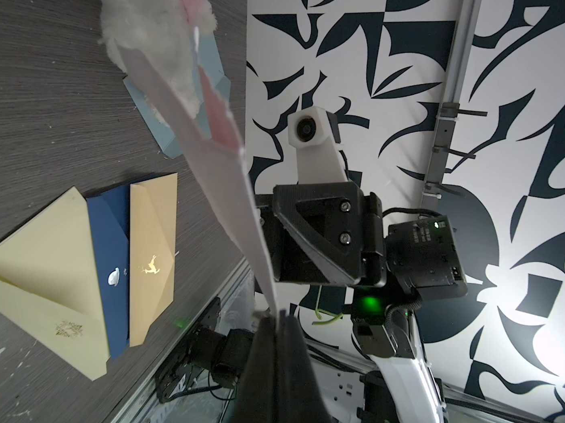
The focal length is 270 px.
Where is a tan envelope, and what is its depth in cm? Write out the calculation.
Location: (155, 291)
Opposite edges: (151, 323), (153, 179)
Span in the image = sqrt((153 - 151)**2 + (323 - 179)**2) = 144 px
True span ~ 19.5 cm
Depth = focal length * true span / span in the image = 270 * 19.5 / 144 = 36.6 cm
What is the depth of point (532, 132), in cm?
53.8
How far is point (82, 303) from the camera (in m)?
0.315
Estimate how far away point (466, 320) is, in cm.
66.8
